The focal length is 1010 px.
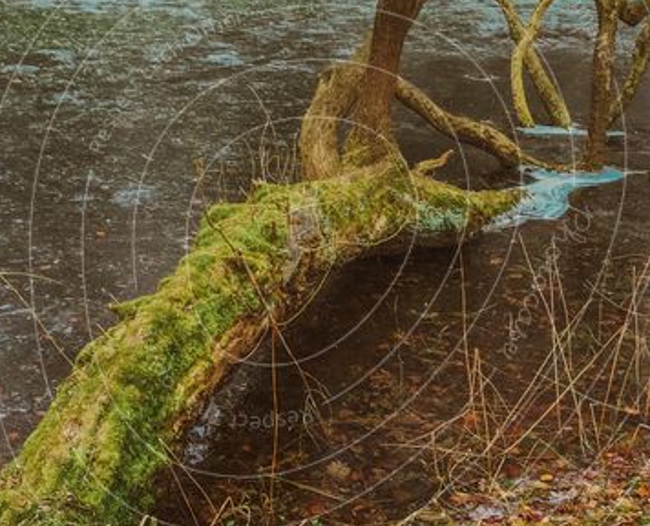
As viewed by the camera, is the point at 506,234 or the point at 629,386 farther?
the point at 506,234

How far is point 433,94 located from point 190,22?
18.6 ft

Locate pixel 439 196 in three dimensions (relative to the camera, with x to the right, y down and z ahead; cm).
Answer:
(119, -69, 1064)

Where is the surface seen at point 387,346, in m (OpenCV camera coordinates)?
(0.55, 0.73, 8.85)

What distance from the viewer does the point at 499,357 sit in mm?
8561

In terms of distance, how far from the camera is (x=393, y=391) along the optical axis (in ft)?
26.4

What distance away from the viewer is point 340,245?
931cm

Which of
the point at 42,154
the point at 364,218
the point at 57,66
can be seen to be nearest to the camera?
the point at 364,218

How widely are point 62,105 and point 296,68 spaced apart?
154 inches

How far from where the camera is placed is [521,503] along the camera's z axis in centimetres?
638

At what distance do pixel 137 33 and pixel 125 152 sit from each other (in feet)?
20.5

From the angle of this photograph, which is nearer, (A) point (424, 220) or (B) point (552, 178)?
(A) point (424, 220)

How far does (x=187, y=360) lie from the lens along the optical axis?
670 centimetres

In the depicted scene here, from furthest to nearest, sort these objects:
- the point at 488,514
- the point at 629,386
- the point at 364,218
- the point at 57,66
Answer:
the point at 57,66
the point at 364,218
the point at 629,386
the point at 488,514

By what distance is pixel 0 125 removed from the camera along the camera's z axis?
13894 mm

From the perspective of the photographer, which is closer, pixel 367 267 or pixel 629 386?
pixel 629 386

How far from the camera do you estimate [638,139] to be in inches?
565

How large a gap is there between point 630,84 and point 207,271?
24.0 feet

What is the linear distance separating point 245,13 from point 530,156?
8650 mm

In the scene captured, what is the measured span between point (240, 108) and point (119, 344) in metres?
9.12

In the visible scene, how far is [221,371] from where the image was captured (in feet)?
23.5

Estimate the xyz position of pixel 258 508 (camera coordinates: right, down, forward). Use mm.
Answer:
(-435, 1601, 6573)

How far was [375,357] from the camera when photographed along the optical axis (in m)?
8.67
